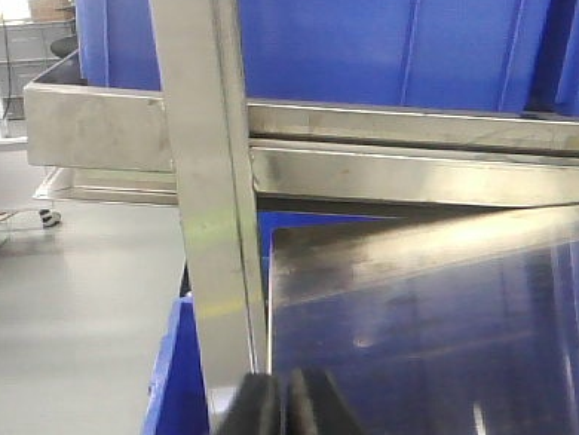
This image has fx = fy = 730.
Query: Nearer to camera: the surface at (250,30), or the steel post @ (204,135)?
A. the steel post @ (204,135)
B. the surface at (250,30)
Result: A. the steel post @ (204,135)
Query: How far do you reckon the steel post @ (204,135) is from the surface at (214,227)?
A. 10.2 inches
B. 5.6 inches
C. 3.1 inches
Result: C. 3.1 inches
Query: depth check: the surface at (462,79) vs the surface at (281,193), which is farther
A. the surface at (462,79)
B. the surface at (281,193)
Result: A. the surface at (462,79)
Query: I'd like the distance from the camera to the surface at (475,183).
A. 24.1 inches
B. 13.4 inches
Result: A. 24.1 inches
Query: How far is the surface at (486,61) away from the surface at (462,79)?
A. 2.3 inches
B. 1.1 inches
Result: B. 1.1 inches
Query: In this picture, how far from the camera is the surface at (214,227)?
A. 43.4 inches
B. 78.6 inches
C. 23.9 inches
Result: C. 23.9 inches
